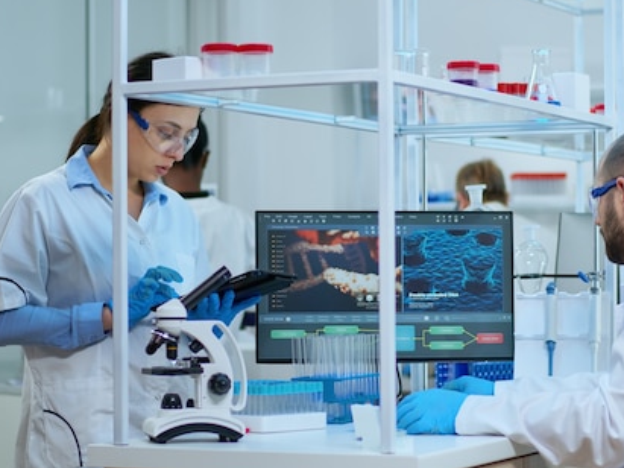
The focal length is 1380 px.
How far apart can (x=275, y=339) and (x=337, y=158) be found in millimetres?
3900

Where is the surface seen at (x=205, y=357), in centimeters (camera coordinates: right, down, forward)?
(-18, 21, 237)

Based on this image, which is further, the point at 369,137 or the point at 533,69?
the point at 369,137

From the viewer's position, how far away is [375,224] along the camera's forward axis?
276cm

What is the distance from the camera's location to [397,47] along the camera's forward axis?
3.25 meters

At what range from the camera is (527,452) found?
8.08 feet

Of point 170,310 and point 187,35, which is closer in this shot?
point 170,310

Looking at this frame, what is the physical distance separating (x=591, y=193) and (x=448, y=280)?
387 millimetres

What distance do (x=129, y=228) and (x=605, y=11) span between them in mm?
1172

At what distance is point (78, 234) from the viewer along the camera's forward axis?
2746 mm

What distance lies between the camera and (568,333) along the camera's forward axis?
9.72 feet

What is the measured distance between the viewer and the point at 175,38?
598 cm

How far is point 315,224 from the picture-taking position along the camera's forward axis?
2.75 metres

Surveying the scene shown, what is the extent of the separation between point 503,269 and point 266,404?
624mm

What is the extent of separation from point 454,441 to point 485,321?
0.51 m

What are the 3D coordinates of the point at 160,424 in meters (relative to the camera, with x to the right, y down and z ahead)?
(-0.25, 0.32, 2.33)

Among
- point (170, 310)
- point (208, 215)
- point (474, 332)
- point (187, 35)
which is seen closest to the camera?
point (170, 310)

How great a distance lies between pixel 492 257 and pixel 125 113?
2.74 feet

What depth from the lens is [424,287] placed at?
2.77 meters

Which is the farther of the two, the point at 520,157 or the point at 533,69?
the point at 520,157

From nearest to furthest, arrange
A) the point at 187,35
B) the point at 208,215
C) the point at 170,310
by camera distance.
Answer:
the point at 170,310 → the point at 208,215 → the point at 187,35

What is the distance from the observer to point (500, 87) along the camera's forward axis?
113 inches

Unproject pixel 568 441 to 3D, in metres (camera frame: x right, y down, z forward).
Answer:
(0.43, 0.34, 2.28)
